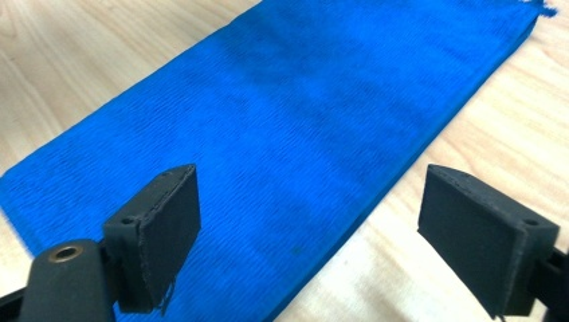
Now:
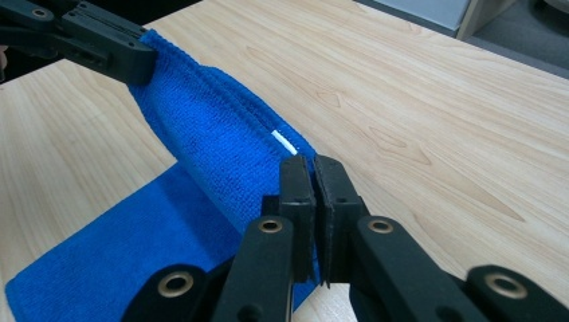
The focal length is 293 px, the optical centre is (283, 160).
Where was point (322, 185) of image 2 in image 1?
on the gripper
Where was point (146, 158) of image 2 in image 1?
[205, 17]
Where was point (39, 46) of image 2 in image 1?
out of view
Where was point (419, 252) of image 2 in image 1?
on the gripper
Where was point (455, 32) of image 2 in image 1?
out of view
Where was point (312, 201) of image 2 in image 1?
on the gripper
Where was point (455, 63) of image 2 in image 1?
out of view
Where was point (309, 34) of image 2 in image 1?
out of view
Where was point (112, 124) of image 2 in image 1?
out of view
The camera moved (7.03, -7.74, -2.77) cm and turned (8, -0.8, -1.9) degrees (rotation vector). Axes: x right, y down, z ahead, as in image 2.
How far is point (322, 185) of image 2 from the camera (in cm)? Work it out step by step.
Match in image 1: it moves with the camera, so can't triangulate
Estimated depth ≈ 8.6 cm
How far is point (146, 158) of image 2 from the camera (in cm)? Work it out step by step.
Match in image 1: (205, 17)
Lens distortion: small
Without the rotation = (205, 17) rotated by (-8, 0.8, 1.9) degrees = (217, 63)
Parallax in y = 63 − 158 = -95 px
Pixels from centre = 63 − 160 = -97 px
Depth = (focal length × move down − pixels from centre × move ahead) / parallax = (293 × (-7.74) − (-97) × (-2.77)) / (-95) = (-2267.82 − 268.69) / (-95) = -2536.51 / (-95) = 26.7 cm
